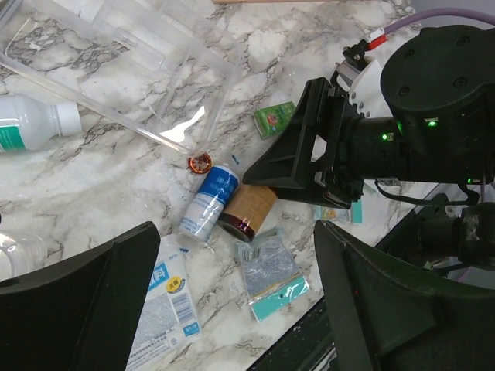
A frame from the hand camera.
In which direction and by how much should the end effector translate sideways to align with the white bottle in millimeters? Reply in plain English. -> Taken left-right from the claw, the white bottle is located 164 millimetres left.
From the jaws, how far left or right is the small round tin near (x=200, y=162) in millimeters? Reply in plain English. -> The TCP must translate sideways to align with the small round tin, by 46 millimetres left.
How far forward must the end effector still travel before its fingertips draw level with the small round tin in millimeters? Reply in plain English. -> The remaining forward travel before the fingers are even with the small round tin is 157 millimetres.
How far into the scene is the blue-and-white tube, counting from the camera in millimeters? Reply in plain English. -> Judging by eye, the blue-and-white tube is 310 millimetres from the camera.
What is the remaining forward travel for the fingers to reach the medicine kit in millimeters? Reply in plain English. -> For the fingertips to be even with the medicine kit, the arm must advance 239 millimetres.
